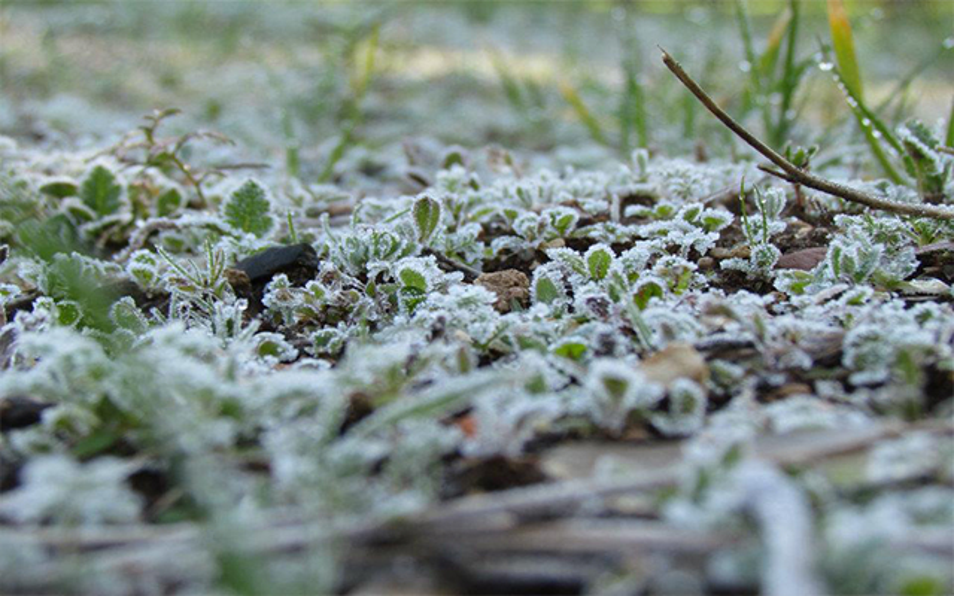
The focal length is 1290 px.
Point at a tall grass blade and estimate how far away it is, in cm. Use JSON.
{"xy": [355, 100], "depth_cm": 54.5}
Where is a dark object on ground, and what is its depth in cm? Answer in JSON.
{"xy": [280, 262], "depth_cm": 32.1}
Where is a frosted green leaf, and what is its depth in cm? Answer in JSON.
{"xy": [249, 209], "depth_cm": 34.4}
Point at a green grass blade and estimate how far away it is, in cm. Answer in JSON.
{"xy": [632, 112], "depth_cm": 51.4}
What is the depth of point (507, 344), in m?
0.275
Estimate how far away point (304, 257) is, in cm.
32.4
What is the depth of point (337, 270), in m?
0.307
